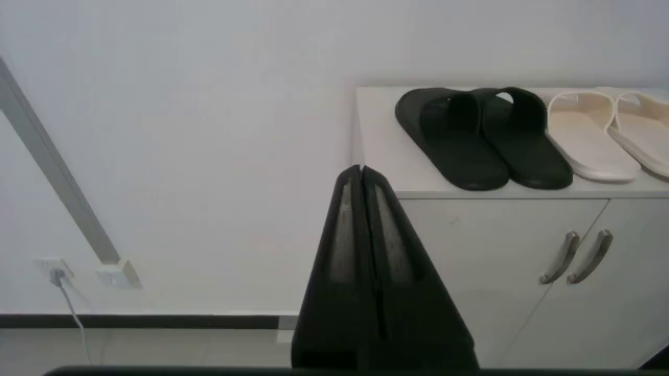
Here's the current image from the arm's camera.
1. what's the real distance point <625, 333> to point <141, 188>
75.6 centimetres
2. Work out how far point <98, 30> is from the camera's viewpoint.
41.6 centimetres
3. Find which of point <16, 222> and the white slippers at <612, 131> lies farther from the camera.
point <16, 222>
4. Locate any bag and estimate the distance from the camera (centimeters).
I'd need a view that shows the bag, and this one doesn't.
5. dist point <268, 91> to the black slippers at <483, 134>?
29.0 centimetres
